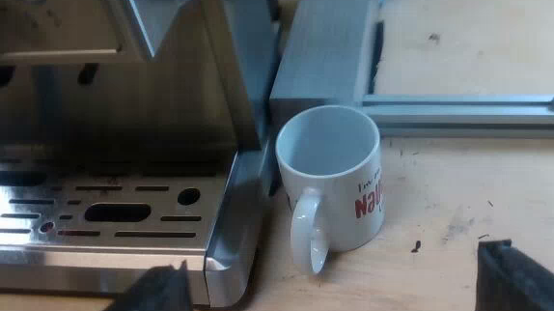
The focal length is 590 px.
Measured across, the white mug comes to 7 centimeters.
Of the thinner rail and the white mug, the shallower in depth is the white mug.
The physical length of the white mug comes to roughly 12 centimeters.
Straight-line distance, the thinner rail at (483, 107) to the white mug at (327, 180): 20 centimeters.
